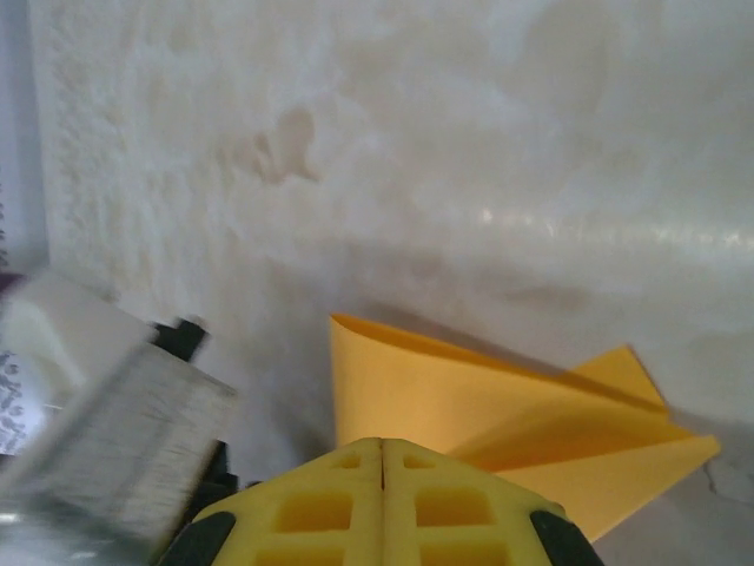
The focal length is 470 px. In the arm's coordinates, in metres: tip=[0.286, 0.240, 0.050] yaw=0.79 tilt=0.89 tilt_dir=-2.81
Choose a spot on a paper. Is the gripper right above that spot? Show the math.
Paper: at (471, 401)
Going straight down, the gripper lands at: (472, 422)
Offset right in the picture ≈ 0.000 m
Offset up in the picture ≈ 0.006 m
Picture right, in the arm's axes = (cos(yaw), sin(yaw)) = (cos(0.79), sin(0.79)) = (0.704, 0.710)
Picture up, in the arm's axes = (-sin(yaw), cos(yaw)) = (-0.710, 0.704)
Move = offset right * picture right + offset up * picture up = 0.000 * (0.704, 0.710) + 0.006 * (-0.710, 0.704) = (-0.004, 0.004) m
New position = tip + move = (0.286, 0.240) + (-0.004, 0.004) = (0.282, 0.244) m
Distance to move = sqrt((-0.004)^2 + 0.004^2) = 0.006 m
Lined up (within 0.02 m)? 0.006 < 0.02, so yes
